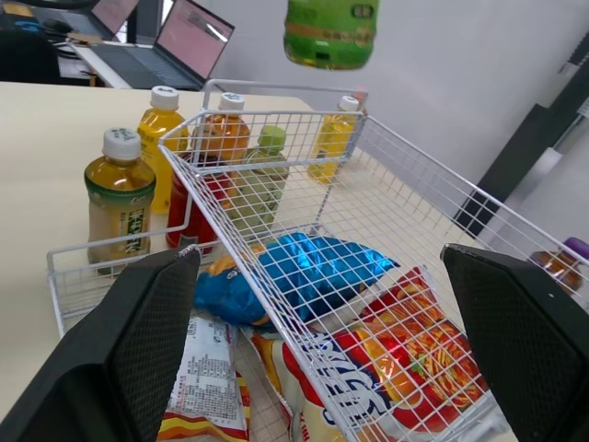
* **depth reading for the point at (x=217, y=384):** 269 mm
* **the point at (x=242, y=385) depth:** 301 mm
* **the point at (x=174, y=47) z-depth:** 1224 mm
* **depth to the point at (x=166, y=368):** 76 mm
